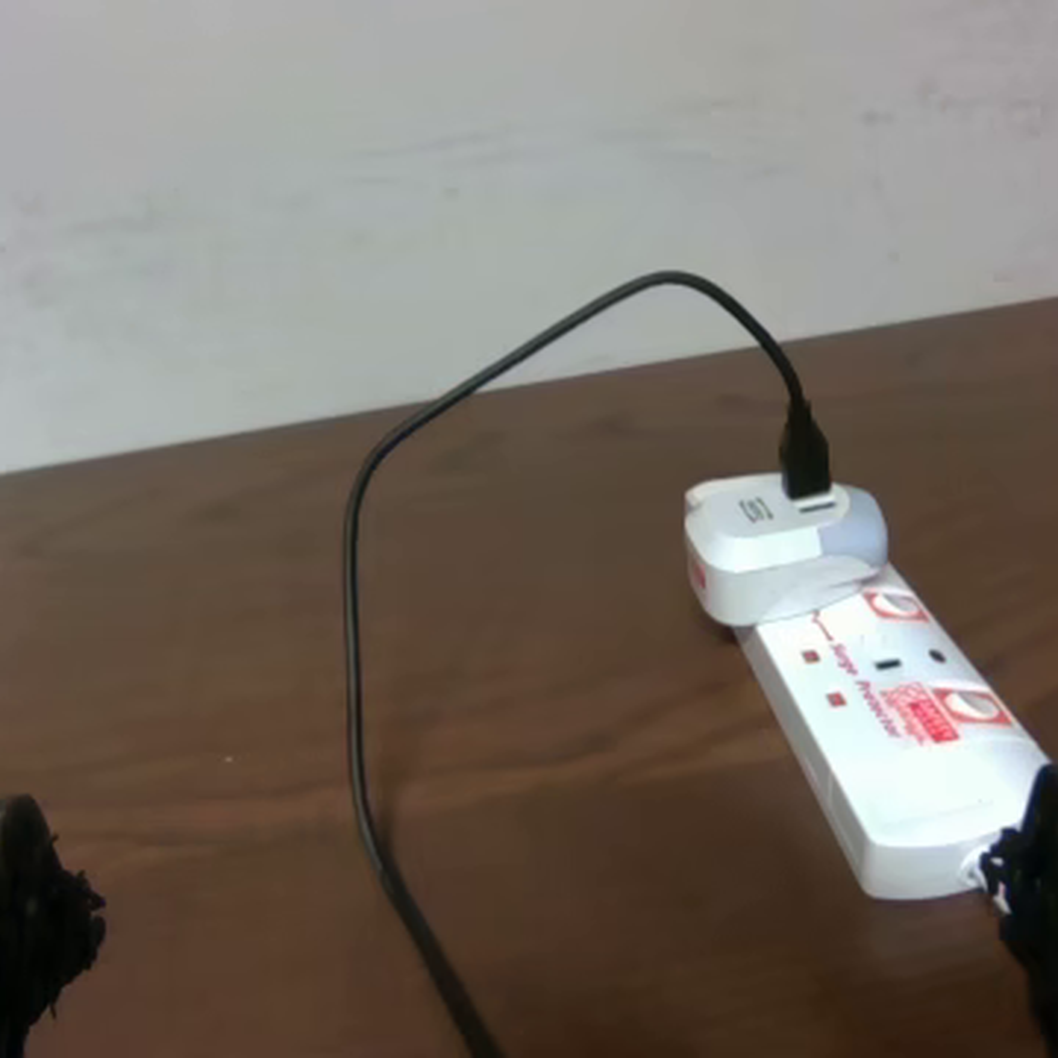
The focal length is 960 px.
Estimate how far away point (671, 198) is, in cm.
57.0
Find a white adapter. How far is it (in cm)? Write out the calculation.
Location: (780, 553)
Opposite edges: (688, 558), (886, 532)
Size in the image = √((886 − 688)² + (558 − 532)²) = 200 px
True size ≈ 7.0 cm
Distance = focal length × true size / size in the image = 960 × 7.0 / 200 = 33.6 cm
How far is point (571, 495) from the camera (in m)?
0.483
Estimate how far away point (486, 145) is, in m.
0.544
